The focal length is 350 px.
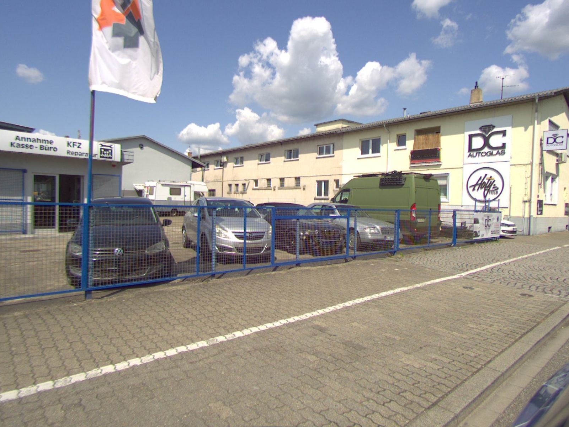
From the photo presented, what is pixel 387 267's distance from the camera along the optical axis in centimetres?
803

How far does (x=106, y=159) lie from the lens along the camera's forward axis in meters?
12.8

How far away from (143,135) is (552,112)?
102 feet

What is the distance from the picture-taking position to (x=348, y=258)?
8.77m

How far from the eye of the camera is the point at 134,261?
5537mm

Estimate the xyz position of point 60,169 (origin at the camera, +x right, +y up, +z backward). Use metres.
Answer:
(-8.05, 1.51, -12.37)

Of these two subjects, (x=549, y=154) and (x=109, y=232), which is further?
(x=549, y=154)

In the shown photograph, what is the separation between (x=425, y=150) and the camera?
2380cm

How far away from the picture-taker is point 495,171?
20945 mm

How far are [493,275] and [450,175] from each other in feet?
54.8

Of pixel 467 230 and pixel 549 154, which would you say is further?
pixel 549 154

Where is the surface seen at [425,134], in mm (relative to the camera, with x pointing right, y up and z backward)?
(9315, 5026, -23714)

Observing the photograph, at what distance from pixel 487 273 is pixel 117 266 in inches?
292

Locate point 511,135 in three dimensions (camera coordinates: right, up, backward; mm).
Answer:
(12762, 4220, -20345)

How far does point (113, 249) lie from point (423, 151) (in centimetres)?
2239

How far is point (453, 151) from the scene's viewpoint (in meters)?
22.7

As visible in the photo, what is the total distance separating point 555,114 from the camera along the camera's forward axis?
20890 millimetres

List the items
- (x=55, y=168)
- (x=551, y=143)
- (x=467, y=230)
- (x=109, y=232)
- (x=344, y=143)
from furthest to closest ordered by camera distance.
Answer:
(x=344, y=143)
(x=551, y=143)
(x=467, y=230)
(x=55, y=168)
(x=109, y=232)

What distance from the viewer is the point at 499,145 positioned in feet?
67.9

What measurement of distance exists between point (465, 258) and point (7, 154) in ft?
47.7

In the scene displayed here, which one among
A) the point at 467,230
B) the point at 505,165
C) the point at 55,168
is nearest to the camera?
the point at 55,168

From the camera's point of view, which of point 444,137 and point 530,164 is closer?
point 530,164

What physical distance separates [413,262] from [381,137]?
63.0ft
